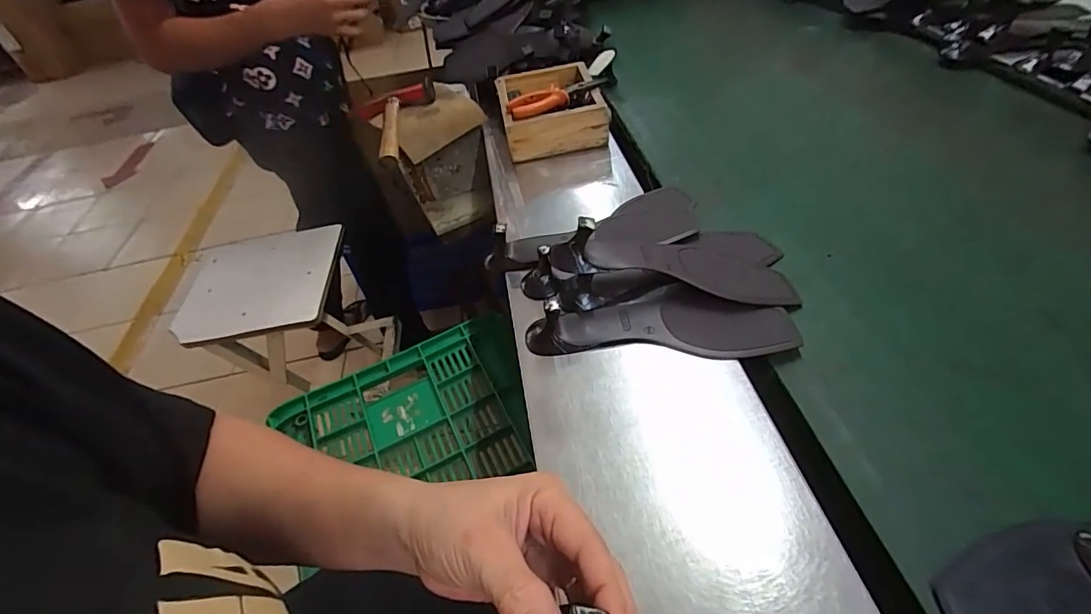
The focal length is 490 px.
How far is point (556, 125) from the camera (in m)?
0.74
